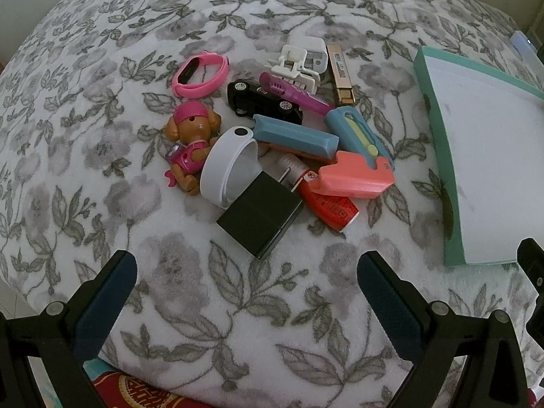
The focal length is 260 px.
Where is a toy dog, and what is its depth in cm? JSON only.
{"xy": [193, 123], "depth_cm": 20.7}
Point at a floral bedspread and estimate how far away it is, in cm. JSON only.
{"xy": [58, 180], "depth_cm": 24.9}
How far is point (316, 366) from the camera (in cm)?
15.5
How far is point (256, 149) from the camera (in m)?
0.205
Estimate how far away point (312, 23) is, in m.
0.278
